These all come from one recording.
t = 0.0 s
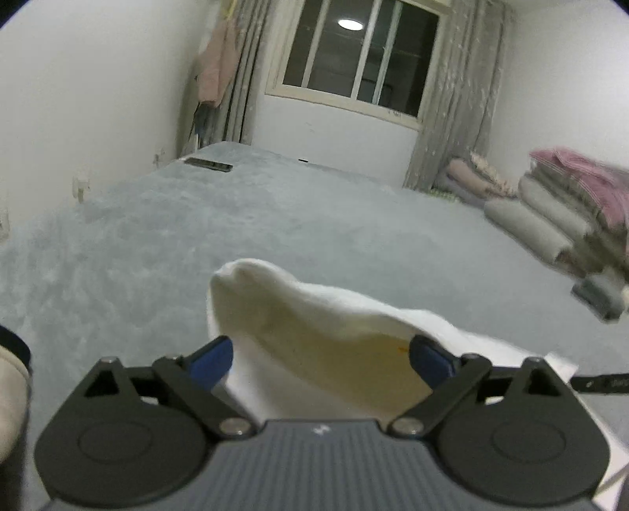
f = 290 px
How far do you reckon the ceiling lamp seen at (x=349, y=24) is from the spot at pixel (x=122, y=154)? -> Approx. 7.4 feet
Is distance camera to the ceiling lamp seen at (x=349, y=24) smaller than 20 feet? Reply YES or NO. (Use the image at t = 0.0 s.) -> YES
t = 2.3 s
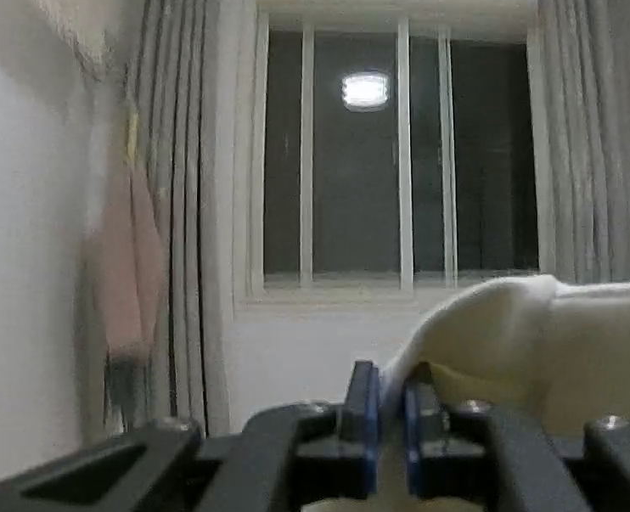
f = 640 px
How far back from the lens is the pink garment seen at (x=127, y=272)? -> Approx. 7.8 feet
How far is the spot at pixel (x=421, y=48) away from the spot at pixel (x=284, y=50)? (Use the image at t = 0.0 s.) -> Approx. 4.4 feet
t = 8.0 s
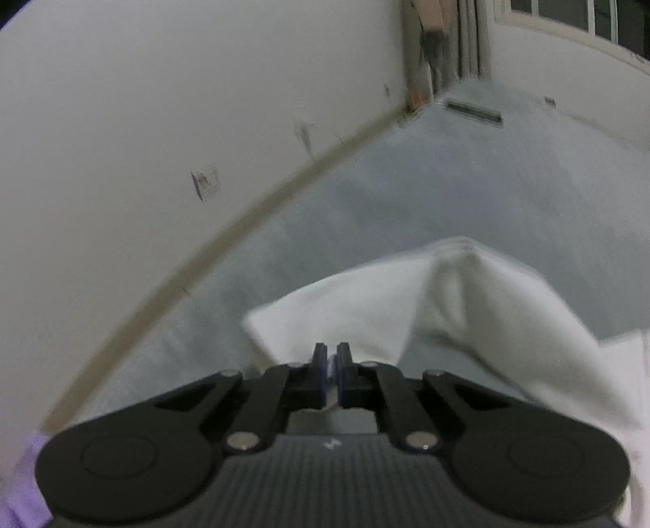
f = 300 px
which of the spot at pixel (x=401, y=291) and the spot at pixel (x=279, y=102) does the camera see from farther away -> The spot at pixel (x=279, y=102)
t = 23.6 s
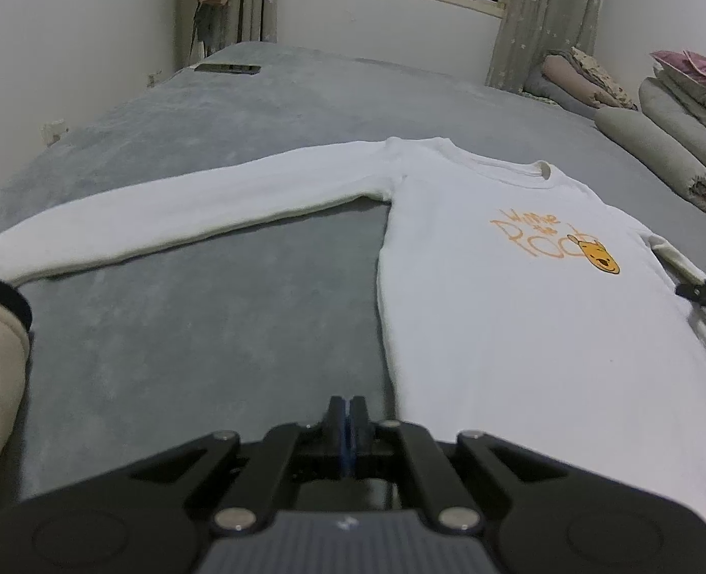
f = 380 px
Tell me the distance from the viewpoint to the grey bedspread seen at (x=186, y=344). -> Approx. 0.6 feet
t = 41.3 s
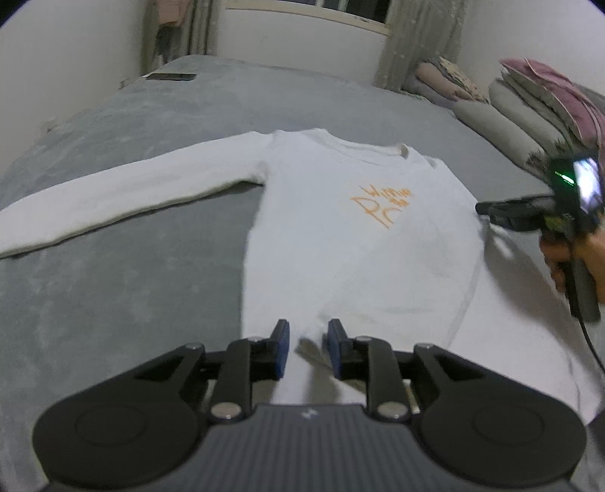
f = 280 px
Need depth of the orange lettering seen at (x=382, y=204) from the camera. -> Approx. 1.0 feet
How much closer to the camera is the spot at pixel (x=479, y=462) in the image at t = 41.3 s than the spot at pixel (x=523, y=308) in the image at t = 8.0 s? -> 0.5 feet
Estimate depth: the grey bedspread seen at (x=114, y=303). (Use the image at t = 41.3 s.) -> Approx. 0.5 feet
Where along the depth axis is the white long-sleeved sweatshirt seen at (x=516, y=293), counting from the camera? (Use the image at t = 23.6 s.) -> Approx. 0.8 feet
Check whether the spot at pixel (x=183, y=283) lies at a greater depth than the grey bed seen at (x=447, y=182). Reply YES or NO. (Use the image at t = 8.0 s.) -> YES
